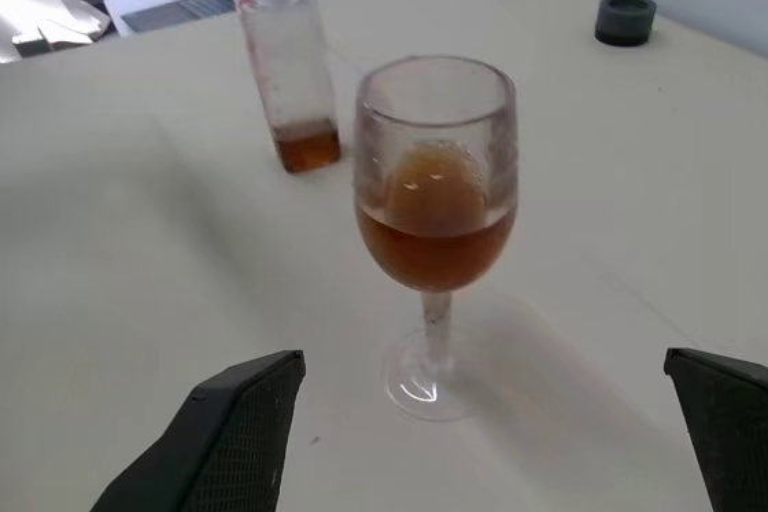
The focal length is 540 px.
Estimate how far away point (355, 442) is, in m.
0.304
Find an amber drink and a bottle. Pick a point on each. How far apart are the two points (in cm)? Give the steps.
Amber drink: at (435, 240), depth ~ 21.0 cm
Bottle: at (290, 89), depth ~ 42.6 cm
Difference in the image plane ~ 19.0 cm
Depth difference = 42.6 - 21.0 = 21.6 cm
Straight-line distance = sqrt(difference in the image plane**2 + depth difference**2) = sqrt(19.0**2 + 21.6**2) = 28.8 cm
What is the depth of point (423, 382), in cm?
33.0
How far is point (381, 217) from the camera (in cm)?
21.2
